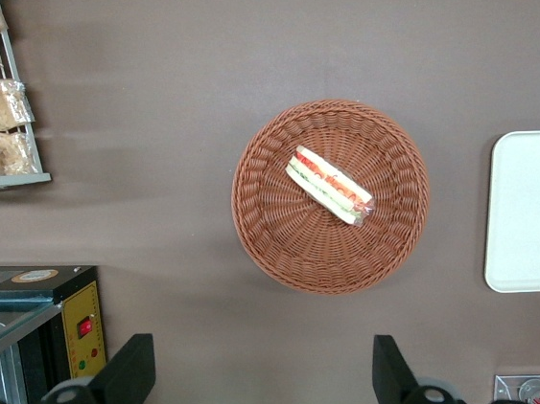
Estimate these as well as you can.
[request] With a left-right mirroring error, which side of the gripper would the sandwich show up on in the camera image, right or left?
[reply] left
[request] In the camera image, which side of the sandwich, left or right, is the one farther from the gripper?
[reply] right
